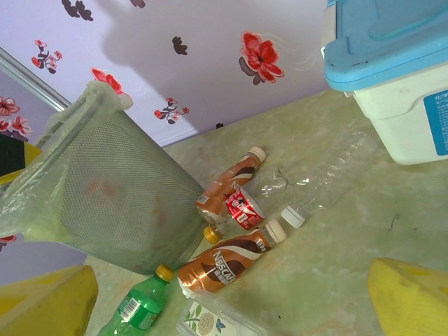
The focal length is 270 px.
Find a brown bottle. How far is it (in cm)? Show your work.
Position in the image: (218, 266)
Edges: (182, 288), (281, 228)
Size in the image = sqrt((281 - 182)**2 + (288 - 228)**2) = 116 px
True size ~ 16.2 cm
Distance = focal length * true size / size in the image = 270 * 16.2 / 116 = 37.7 cm
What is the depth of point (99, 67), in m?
0.693
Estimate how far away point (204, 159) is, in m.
0.673
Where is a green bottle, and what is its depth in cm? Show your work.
Position in the image: (137, 311)
Edges: (126, 296), (155, 317)
Size in the image = sqrt((155 - 126)**2 + (317 - 296)**2) = 36 px
True size ~ 5.8 cm
Distance = focal length * true size / size in the image = 270 * 5.8 / 36 = 43.5 cm
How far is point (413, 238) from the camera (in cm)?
29.6
